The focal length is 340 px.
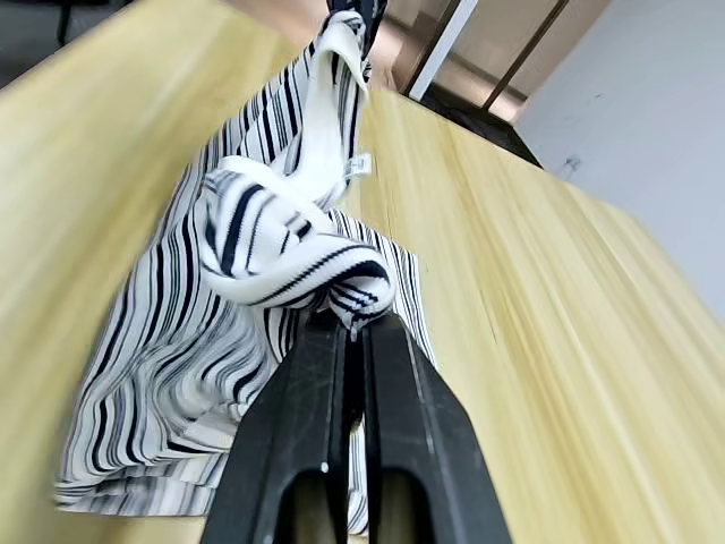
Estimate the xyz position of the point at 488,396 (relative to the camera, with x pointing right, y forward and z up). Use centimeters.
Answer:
(10.7, 29.3, -8.9)

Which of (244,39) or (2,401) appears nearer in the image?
(2,401)

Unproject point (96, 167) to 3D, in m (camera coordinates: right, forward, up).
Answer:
(-0.195, 0.251, 0.091)

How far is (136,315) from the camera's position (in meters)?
0.189

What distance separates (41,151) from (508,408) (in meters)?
0.406

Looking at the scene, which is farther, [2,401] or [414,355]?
[2,401]

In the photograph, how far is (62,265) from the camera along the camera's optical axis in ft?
0.654

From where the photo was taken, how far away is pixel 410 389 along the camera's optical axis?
0.063 metres

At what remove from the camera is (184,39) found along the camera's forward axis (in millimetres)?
419

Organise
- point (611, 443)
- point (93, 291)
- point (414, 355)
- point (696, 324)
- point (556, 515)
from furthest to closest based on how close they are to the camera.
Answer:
point (696, 324), point (611, 443), point (556, 515), point (93, 291), point (414, 355)

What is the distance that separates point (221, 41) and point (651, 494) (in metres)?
0.709

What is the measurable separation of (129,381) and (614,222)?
0.959 metres

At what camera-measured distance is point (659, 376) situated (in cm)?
45.8

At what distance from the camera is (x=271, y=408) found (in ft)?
0.202

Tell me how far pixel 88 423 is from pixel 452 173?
20.88 inches

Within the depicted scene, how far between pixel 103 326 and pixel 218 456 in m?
0.096

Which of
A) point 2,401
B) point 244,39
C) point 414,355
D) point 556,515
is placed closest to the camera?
point 414,355

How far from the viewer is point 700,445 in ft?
1.329

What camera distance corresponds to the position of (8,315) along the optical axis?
0.172 meters

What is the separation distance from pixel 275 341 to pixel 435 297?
10.63 inches

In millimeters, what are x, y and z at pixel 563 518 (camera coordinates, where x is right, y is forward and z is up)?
(150, 257, -170)

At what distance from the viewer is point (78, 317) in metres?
0.186
